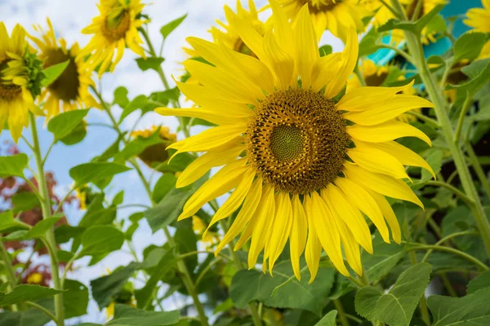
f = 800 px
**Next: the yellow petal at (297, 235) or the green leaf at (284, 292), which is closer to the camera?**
yellow petal

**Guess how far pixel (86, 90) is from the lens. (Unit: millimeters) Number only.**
1313

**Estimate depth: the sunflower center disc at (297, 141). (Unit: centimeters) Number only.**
81.6

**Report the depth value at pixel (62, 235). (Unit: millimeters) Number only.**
1119

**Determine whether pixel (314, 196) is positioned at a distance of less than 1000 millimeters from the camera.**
yes

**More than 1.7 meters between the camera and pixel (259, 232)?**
no

